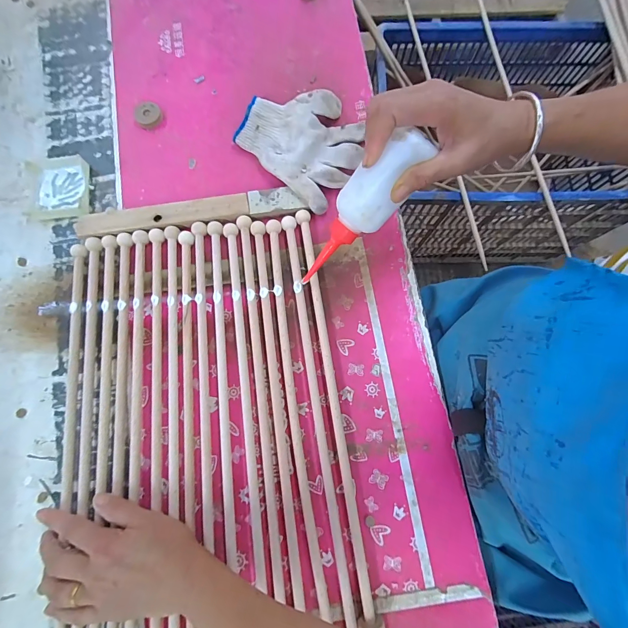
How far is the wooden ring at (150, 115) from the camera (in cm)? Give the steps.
Edge pixels: (133, 115), (162, 115)
Actual span ≈ 4.0 cm
Span in pixels = 162 - 133 = 29 px
Focal length ≈ 330 px
Depth = focal length * actual span / span in pixels = 330 * 4.0 / 29 = 45.5 cm
